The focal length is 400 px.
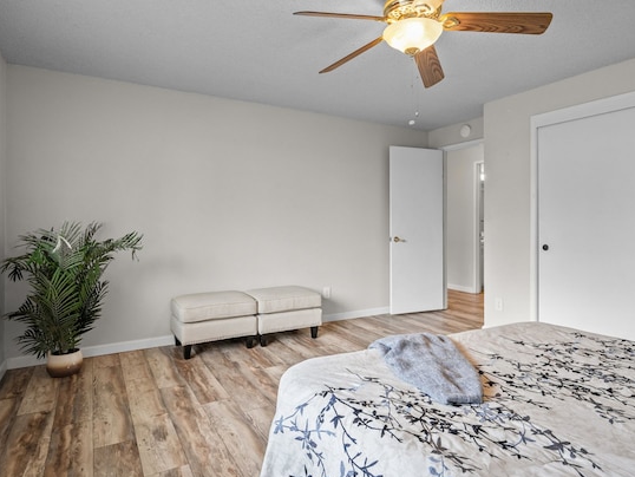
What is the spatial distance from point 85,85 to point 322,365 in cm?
325

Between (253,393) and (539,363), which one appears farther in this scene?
(253,393)

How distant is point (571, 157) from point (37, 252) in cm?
421

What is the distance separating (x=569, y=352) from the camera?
5.59 feet

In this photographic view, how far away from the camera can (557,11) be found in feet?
7.47

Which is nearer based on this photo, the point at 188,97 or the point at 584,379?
the point at 584,379

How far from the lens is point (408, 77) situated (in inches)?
132

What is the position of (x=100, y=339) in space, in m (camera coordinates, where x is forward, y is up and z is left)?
(3.55, -0.86, 1.86)

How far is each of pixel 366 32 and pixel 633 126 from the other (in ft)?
7.23

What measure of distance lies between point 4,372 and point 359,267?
340 cm

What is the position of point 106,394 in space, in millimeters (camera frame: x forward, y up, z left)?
(2741, -1032, 1391)

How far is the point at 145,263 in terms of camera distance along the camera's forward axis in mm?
3688

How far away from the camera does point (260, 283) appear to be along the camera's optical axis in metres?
4.24

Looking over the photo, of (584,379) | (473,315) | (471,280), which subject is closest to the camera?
(584,379)

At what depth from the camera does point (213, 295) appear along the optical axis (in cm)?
375

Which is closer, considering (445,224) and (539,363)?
(539,363)

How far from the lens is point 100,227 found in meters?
3.52

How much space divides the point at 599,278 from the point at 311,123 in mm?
3126

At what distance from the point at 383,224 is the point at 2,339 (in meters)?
3.81

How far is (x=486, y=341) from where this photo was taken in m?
1.82

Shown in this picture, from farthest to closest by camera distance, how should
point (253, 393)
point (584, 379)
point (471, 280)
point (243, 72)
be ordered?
1. point (471, 280)
2. point (243, 72)
3. point (253, 393)
4. point (584, 379)

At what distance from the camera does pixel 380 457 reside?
101 centimetres

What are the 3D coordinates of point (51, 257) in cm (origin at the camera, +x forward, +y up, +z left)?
(291, -13, 188)
